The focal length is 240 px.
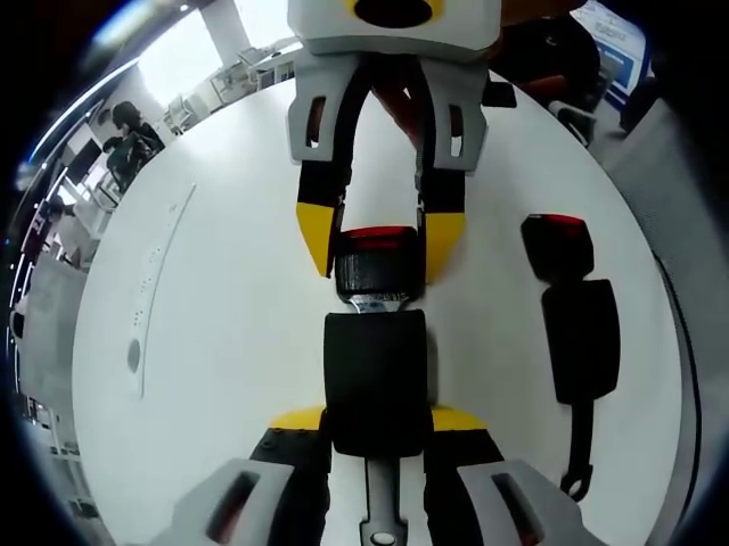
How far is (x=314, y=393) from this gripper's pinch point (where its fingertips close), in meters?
0.045

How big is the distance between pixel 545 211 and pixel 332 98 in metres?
0.184

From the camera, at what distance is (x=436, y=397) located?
0.408 feet

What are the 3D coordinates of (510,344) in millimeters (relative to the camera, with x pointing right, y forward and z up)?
(82, 129, -32)

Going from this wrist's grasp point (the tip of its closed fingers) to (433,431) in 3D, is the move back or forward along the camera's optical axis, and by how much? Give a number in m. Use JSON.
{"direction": "back", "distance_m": 0.038}

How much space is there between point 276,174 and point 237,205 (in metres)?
0.052

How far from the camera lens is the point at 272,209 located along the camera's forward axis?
19.7 centimetres

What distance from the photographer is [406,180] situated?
7.42 inches

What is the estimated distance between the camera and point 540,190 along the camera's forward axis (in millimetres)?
170

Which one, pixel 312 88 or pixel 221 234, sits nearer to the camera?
pixel 312 88

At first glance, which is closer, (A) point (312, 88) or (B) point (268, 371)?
(A) point (312, 88)

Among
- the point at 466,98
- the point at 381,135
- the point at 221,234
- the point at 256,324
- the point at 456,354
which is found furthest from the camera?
the point at 381,135

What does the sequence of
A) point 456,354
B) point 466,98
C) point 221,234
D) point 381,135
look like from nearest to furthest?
point 466,98
point 456,354
point 221,234
point 381,135

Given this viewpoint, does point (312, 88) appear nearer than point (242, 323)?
Yes

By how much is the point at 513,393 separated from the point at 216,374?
204mm

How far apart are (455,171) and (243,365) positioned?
0.178 meters

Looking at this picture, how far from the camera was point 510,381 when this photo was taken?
12.1 centimetres

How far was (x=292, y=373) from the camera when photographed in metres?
0.140

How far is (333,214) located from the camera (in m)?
0.117

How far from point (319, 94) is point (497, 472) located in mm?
160

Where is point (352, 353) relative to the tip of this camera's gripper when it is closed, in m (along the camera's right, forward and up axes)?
(-0.014, -0.009, 0.030)

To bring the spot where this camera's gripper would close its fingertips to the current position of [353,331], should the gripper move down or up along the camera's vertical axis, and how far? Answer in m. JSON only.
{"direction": "up", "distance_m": 0.040}

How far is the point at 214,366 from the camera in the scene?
0.148m

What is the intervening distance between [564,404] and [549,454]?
1.36 inches

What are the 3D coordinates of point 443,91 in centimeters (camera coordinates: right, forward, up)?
(3.1, 7.9, 9.2)

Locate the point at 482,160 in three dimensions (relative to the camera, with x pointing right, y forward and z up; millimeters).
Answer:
(101, 190, 125)

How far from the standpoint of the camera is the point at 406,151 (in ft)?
0.672
